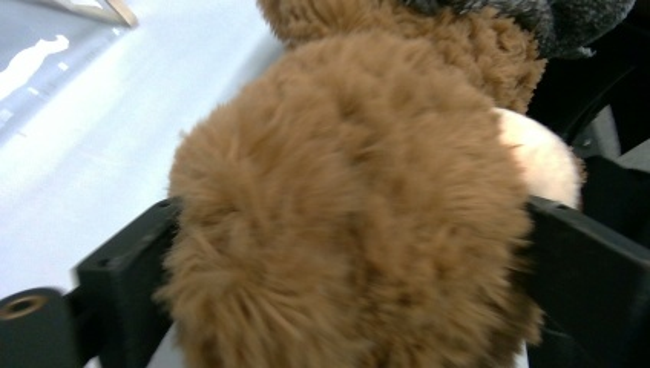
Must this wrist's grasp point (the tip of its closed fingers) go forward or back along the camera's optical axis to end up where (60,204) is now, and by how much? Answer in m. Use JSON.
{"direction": "forward", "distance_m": 0.066}

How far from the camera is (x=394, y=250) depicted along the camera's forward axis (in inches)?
2.63

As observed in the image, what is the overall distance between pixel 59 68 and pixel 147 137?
0.095 metres

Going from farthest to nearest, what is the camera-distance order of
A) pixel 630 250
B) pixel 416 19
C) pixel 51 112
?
pixel 51 112 > pixel 416 19 > pixel 630 250

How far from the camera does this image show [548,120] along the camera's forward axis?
1.436ft

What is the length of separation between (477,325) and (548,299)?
0.022 metres

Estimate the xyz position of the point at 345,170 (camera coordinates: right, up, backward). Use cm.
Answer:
(0.4, 0.3, -7.2)

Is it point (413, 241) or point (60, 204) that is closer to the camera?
point (413, 241)

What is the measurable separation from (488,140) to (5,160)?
0.816 feet

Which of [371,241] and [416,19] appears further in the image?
[416,19]

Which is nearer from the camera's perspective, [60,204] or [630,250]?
[630,250]

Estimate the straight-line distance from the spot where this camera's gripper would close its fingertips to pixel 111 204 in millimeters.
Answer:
147

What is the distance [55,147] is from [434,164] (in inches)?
8.85

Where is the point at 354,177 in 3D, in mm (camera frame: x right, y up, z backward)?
(6, 2, -72)

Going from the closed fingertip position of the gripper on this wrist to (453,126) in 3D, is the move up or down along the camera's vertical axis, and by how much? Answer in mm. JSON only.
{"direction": "up", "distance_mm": 22}

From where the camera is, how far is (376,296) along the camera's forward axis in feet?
0.215

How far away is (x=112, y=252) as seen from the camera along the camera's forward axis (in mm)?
65

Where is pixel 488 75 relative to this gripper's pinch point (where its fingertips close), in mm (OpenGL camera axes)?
(67, 58, -41)

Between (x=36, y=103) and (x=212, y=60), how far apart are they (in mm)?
119

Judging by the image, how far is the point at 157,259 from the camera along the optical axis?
0.071m

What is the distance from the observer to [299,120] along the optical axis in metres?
0.076

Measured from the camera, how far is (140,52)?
0.839 ft

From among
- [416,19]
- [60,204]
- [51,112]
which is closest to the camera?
[416,19]

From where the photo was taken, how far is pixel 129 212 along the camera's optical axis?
7.20 inches

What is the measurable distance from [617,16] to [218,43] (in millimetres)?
265

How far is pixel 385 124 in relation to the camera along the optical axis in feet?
0.254

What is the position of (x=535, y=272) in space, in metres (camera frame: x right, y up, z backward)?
(0.050, -0.021, -0.078)
